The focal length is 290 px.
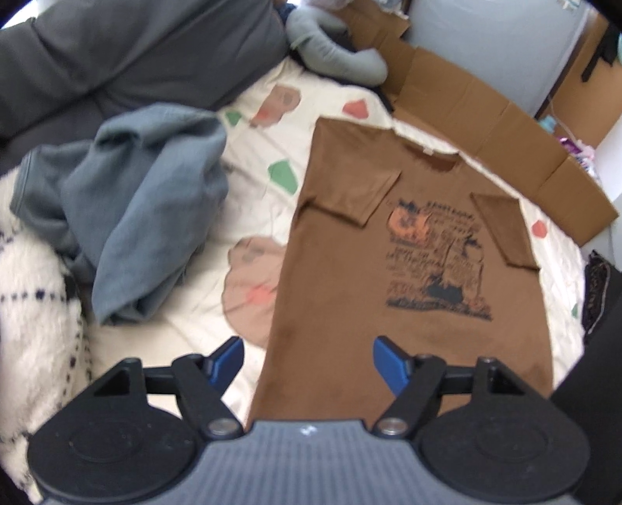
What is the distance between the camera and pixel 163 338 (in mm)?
327

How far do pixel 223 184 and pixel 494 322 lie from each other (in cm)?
47.5

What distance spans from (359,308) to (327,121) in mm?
405

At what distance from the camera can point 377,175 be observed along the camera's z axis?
0.496 meters

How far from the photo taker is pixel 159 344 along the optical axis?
0.322 meters

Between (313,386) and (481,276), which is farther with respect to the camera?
(481,276)

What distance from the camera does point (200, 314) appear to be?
34.8 centimetres

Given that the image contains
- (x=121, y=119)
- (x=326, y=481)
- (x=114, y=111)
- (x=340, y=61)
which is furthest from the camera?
(x=340, y=61)

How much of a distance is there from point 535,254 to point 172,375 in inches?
29.85

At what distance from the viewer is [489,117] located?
0.566 m

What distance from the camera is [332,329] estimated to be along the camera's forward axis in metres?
0.362

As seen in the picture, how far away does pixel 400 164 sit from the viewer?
20.67 inches

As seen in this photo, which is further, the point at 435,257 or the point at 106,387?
the point at 435,257

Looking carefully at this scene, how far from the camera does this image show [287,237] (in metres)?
0.421

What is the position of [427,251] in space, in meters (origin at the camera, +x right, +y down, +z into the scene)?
(0.201, -0.038, 0.438)

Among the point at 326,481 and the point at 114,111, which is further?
the point at 114,111

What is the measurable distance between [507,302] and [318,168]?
1.376 feet

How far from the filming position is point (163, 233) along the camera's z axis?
0.292m

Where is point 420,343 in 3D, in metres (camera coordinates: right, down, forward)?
(0.162, 0.097, 0.365)

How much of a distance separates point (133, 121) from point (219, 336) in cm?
29.3

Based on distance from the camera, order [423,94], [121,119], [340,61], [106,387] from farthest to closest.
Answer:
[423,94]
[340,61]
[121,119]
[106,387]

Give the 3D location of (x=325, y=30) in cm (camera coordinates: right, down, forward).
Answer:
(5.5, -65.4, 54.9)

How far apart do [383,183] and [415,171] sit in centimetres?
10.1
